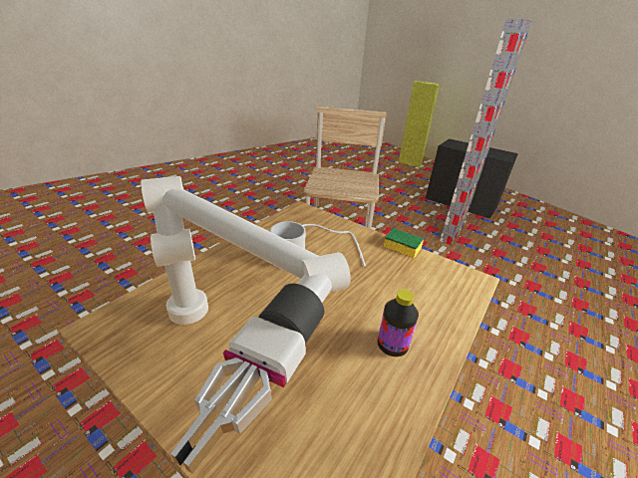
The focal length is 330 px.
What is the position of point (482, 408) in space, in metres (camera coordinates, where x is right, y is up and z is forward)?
(0.670, -0.695, 1.348)

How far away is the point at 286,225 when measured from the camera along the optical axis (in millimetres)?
878

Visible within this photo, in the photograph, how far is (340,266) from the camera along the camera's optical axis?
1.707 feet

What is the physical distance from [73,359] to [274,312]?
150.9cm

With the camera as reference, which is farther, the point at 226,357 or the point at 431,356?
the point at 431,356

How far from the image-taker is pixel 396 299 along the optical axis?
0.604 metres

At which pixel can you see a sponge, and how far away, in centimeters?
(403, 242), 92.2 centimeters

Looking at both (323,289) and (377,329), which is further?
(377,329)

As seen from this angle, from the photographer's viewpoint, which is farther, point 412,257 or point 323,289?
point 412,257

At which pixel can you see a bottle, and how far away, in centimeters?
(398, 324), 59.8 centimeters

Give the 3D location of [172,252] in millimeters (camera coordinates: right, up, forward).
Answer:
(-265, -24, 598)

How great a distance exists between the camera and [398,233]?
961 mm

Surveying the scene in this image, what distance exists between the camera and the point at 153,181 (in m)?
0.601

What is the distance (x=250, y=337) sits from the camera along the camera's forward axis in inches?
16.14

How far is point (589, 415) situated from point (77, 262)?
2717mm

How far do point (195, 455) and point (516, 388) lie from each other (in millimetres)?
1550

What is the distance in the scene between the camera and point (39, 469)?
3.607ft

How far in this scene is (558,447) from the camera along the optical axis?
123.5 centimetres

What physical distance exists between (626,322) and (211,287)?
2.208 metres
